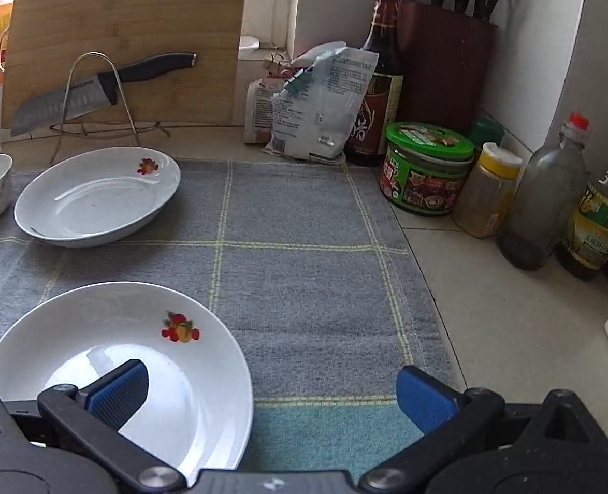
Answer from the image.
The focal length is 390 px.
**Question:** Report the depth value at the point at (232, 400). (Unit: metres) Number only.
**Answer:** 0.202

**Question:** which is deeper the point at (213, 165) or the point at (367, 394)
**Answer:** point at (213, 165)

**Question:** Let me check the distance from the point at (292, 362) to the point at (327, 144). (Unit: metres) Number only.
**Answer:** 0.290

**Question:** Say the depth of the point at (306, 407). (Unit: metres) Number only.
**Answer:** 0.228

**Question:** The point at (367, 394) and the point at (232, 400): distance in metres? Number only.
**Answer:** 0.092

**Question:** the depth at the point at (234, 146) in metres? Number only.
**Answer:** 0.508

